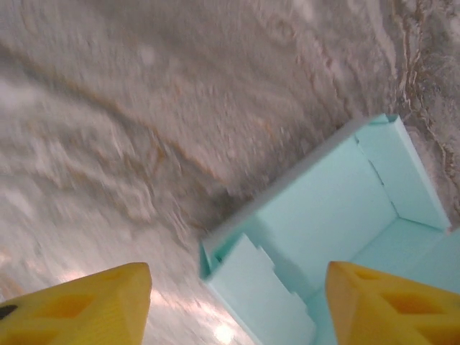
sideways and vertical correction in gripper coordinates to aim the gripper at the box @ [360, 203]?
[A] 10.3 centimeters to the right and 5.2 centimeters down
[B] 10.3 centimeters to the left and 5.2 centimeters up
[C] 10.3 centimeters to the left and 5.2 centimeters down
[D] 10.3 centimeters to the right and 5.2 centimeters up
A
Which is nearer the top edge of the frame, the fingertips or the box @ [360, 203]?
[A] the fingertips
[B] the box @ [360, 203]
B
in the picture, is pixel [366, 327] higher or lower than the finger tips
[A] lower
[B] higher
A
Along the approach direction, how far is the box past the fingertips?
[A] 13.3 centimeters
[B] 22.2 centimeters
A
